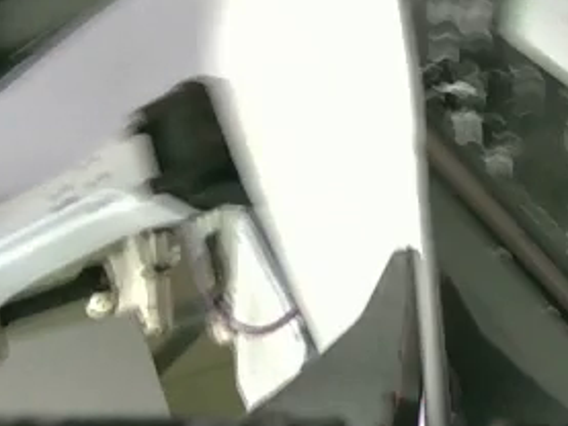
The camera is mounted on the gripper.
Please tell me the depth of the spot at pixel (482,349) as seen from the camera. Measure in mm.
Approximately 93 millimetres.
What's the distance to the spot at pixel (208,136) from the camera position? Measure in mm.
Approximately 567 millimetres.
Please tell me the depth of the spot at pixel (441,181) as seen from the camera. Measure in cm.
Approximately 53.5 centimetres.
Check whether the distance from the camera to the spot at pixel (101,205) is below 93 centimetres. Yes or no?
Yes.
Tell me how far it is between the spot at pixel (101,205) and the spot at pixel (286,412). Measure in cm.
Approximately 52.9 centimetres.
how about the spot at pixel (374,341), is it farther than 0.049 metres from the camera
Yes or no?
Yes.
